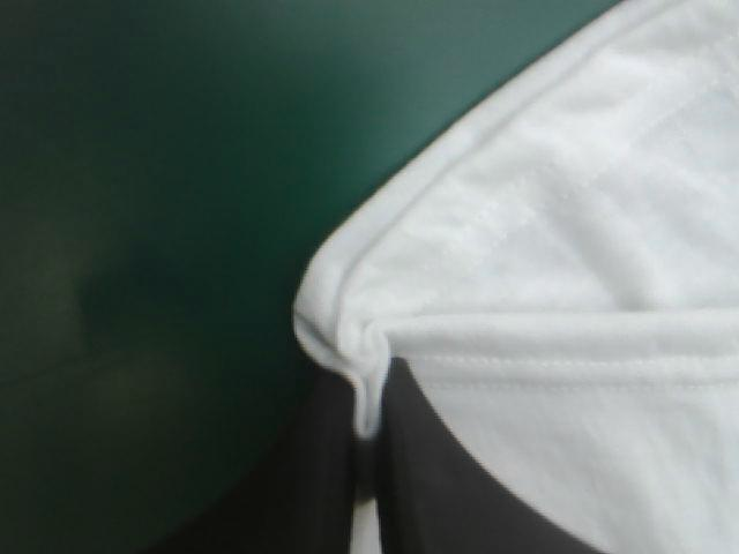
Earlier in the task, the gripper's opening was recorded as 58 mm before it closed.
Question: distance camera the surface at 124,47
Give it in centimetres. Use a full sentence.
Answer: The depth of the surface at 124,47 is 10.3 centimeters.

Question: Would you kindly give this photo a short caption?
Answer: Gripper pinching white stitched fabric

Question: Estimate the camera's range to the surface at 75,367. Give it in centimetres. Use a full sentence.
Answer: The camera's distance to the surface at 75,367 comes out to 12.0 centimeters.

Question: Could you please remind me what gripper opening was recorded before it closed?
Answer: The recorded gripper opening was 58 mm.

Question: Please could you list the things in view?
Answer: White fabric, dark gripper fingers, dark green background

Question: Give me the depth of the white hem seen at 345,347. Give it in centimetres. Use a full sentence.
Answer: The white hem seen at 345,347 sits 11.5 centimeters from the camera.

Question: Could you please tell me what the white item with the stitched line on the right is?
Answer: It is a piece of white fabric with stitched hems, possibly a garment.

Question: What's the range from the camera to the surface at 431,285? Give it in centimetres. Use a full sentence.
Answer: In camera coordinates, the surface at 431,285 has a depth of 12.0 centimeters.

